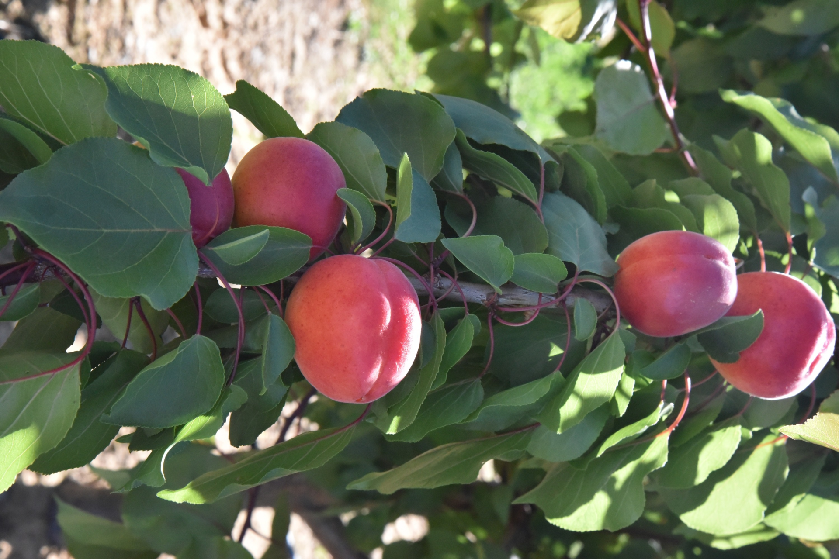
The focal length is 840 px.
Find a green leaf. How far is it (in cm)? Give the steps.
Location: (263, 466)
Edge pixels: (161, 498), (352, 433)
Apparent size = √((352 - 161)² + (498 - 433)²) = 202 px
True size ≈ 7.8 cm
Depth = focal length · true size / apparent size = 840 · 7.8 / 202 = 32.4 cm
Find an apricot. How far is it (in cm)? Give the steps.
Location: (354, 327)
Edge pixels: (347, 255), (361, 402)
Apparent size = √((361 - 347)² + (402 - 255)²) = 148 px
True size ≈ 5.4 cm
Depth = focal length · true size / apparent size = 840 · 5.4 / 148 = 30.6 cm
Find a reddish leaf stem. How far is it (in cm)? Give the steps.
Location: (147, 325)
Edge pixels: (135, 297), (156, 358)
Apparent size = √((156 - 135)² + (358 - 297)²) = 65 px
True size ≈ 2.4 cm
Depth = focal length · true size / apparent size = 840 · 2.4 / 65 = 31.0 cm
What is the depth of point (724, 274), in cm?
34.5
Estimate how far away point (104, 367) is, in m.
0.317
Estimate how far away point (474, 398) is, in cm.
34.6
